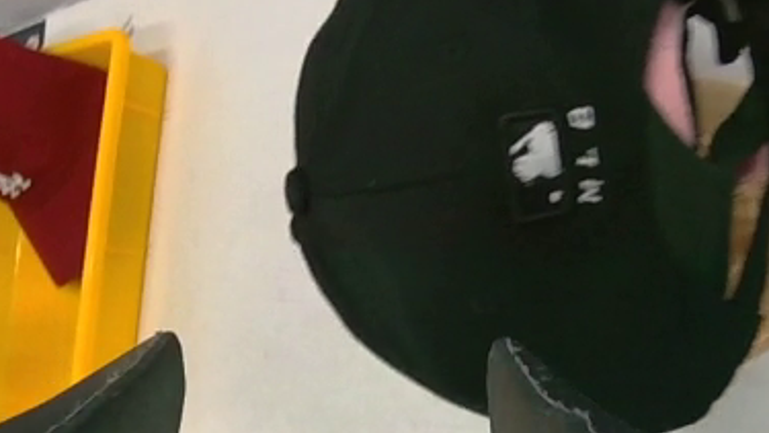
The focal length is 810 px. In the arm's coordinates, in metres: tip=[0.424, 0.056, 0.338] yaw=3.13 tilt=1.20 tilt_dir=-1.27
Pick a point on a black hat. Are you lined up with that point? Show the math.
Black hat: pixel (501, 179)
Going straight down, the gripper lands at: (755, 407)
Gap right in the picture ≈ -0.006 m
Gap up in the picture ≈ 0.055 m
Picture right, in the arm's axes = (cos(yaw), sin(yaw)) = (cos(3.13), sin(3.13)) = (-1.000, 0.012)
Picture up, in the arm's axes = (-sin(yaw), cos(yaw)) = (-0.012, -1.000)
Move = gap right · picture right + gap up · picture up = -0.006 · (-1.000, 0.012) + 0.055 · (-0.012, -1.000) = (0.005, -0.055) m
New position = tip + move = (0.424, 0.056) + (0.005, -0.055) = (0.429, 0.001) m
Distance to move = √(0.005² + (-0.055)²) = 0.055 m
Lined up (within 0.02 m)? 0.055 ≥ 0.02, so no
